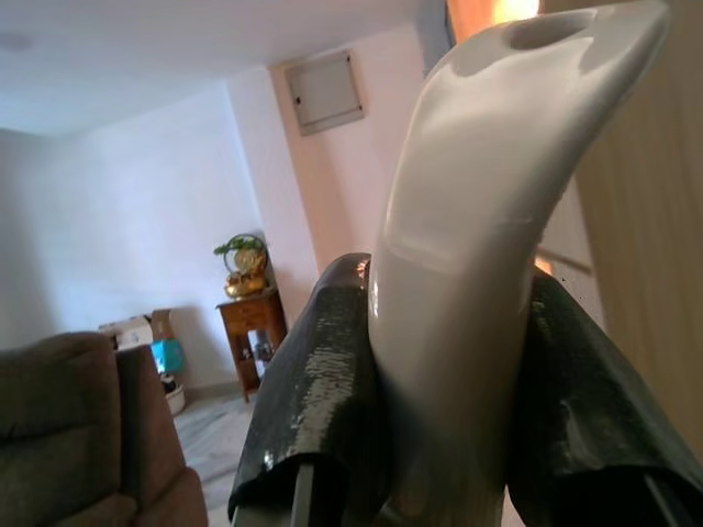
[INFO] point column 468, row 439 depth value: 6.1 cm
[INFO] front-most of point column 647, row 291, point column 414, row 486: point column 414, row 486
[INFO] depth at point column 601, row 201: 86.0 cm
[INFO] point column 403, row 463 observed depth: 6.4 cm
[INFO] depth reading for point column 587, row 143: 6.3 cm
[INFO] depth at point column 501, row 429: 6.2 cm
